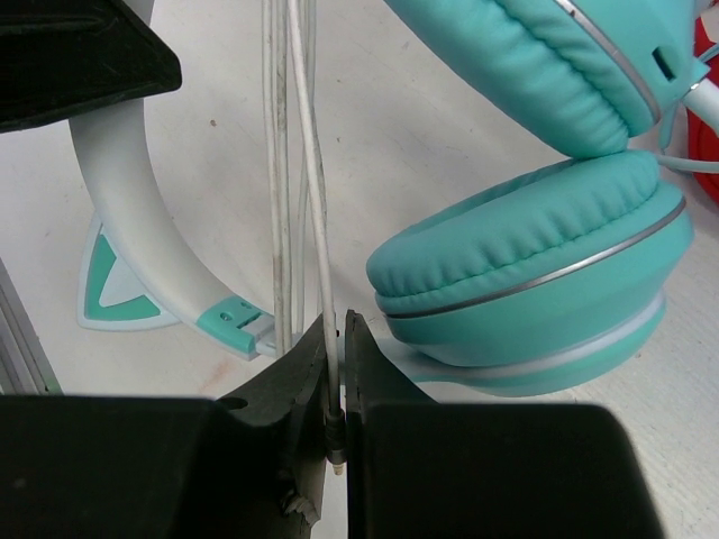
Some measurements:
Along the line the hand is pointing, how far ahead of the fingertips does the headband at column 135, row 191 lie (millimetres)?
roughly 42mm
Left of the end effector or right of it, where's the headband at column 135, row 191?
left
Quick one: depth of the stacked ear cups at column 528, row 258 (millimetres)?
roughly 104mm
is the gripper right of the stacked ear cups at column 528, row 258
no
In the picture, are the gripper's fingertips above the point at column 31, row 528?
yes
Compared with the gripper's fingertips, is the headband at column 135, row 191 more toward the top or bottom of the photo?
top
